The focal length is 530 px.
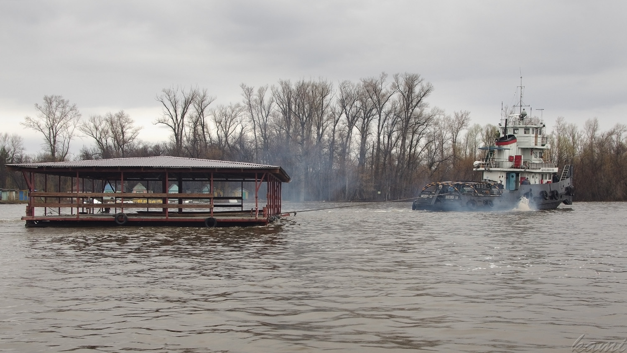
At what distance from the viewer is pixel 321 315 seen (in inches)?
320

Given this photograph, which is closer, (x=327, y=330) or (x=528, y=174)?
(x=327, y=330)

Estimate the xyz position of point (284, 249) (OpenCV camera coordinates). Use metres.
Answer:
(-0.87, 2.20, 16.16)

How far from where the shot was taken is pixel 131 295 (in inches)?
374

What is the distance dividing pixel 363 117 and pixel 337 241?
50353 millimetres

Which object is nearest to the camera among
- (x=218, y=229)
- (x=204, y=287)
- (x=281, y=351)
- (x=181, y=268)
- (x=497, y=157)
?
(x=281, y=351)

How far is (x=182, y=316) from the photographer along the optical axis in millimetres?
8102

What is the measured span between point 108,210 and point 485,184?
28.3 meters

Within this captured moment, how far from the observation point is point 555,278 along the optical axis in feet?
36.7

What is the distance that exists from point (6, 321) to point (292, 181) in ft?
201

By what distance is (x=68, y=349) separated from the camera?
6.59 metres

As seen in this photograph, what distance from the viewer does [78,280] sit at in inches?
428

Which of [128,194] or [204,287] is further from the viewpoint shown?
[128,194]

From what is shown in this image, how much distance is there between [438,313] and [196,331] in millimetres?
3636

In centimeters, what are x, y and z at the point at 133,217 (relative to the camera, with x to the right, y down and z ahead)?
(-832, 191, 2470)

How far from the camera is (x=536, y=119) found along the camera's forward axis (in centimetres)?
4716

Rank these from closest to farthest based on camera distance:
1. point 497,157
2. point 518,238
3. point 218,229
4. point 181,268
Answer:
1. point 181,268
2. point 518,238
3. point 218,229
4. point 497,157

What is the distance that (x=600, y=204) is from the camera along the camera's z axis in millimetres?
53719

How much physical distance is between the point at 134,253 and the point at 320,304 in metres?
8.21

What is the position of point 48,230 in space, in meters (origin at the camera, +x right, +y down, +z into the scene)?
(-11.41, 2.30, 23.02)

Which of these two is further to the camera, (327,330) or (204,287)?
(204,287)

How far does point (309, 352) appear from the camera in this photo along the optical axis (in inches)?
253

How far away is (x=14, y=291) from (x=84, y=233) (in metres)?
11.9
